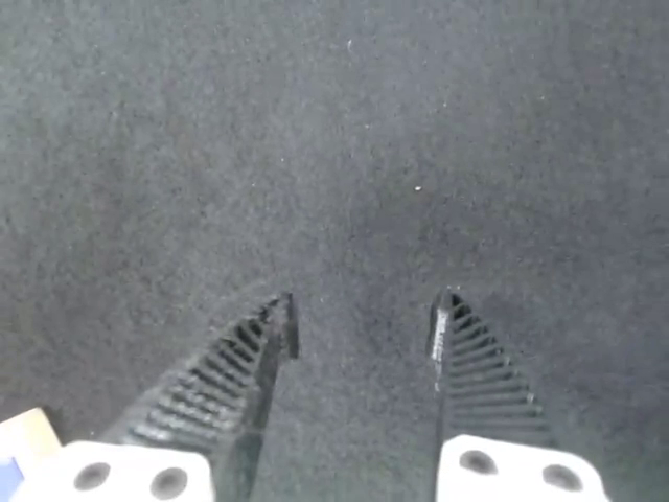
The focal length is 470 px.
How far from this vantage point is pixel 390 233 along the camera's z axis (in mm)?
146

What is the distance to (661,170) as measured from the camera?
0.448 ft

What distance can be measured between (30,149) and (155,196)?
4.4 cm

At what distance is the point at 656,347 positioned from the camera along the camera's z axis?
0.468 feet

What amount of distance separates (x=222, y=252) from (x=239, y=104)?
0.047 m

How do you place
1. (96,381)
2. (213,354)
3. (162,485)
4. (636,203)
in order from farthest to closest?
1. (96,381)
2. (636,203)
3. (213,354)
4. (162,485)

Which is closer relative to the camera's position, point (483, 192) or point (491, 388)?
point (491, 388)

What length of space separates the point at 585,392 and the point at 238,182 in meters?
0.125

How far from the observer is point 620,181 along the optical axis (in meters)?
0.138

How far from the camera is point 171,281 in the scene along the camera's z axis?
6.11 inches

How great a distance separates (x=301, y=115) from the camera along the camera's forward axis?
0.145m

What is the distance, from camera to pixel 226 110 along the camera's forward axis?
0.482ft

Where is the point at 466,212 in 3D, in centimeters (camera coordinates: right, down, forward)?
(4.2, -0.9, 14.3)

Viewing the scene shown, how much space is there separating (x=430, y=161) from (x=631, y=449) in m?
0.109

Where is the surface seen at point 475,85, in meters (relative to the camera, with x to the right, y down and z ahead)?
(0.043, -0.046, 0.139)

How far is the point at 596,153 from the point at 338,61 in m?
0.080

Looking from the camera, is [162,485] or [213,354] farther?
[213,354]

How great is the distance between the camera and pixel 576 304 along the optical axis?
143 millimetres

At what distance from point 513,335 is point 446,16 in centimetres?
9.7

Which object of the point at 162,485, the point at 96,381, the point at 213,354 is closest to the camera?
the point at 162,485

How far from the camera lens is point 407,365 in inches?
5.93

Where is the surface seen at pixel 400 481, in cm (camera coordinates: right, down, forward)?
(2.4, 7.8, 15.6)
